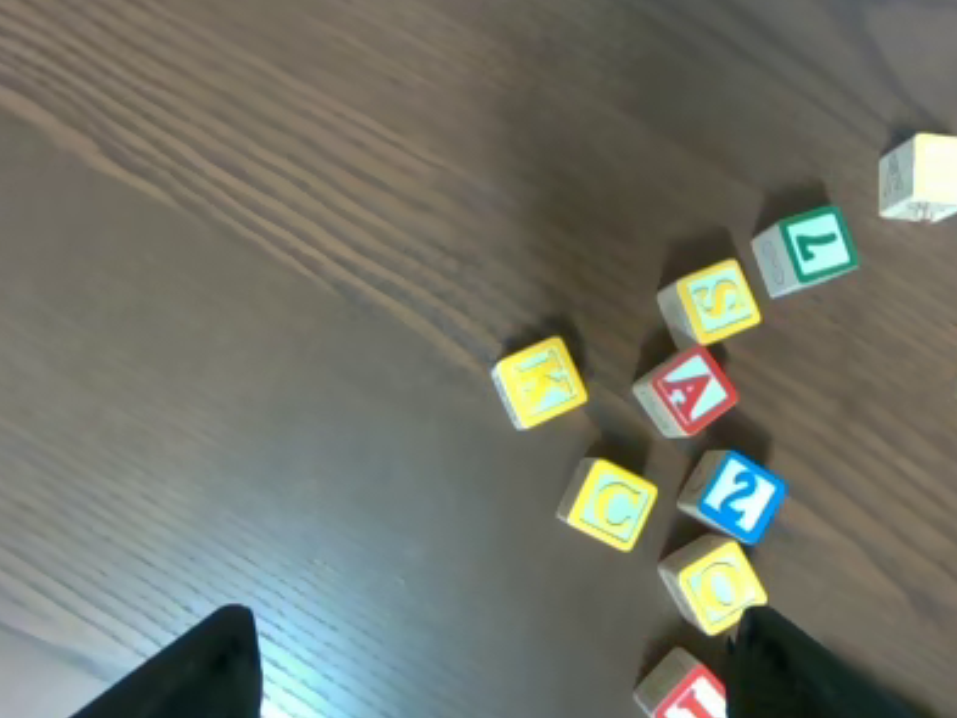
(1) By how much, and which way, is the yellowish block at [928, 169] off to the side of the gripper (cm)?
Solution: right: 19.8 centimeters
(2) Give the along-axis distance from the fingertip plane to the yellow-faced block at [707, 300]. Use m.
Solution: 0.247 meters
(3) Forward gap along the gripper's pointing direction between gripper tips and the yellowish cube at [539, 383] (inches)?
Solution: 8.8 inches
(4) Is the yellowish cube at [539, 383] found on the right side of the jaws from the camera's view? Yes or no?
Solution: yes
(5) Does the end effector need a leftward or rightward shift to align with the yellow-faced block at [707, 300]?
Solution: right
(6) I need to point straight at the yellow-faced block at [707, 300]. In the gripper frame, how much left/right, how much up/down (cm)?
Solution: right: 9.4 centimeters, down: 4.9 centimeters
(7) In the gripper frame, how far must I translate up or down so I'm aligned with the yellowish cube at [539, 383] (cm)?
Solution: down: 7.6 centimeters
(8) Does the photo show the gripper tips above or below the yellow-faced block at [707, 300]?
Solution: below
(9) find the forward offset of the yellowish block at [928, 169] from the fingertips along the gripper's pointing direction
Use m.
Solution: 0.286 meters
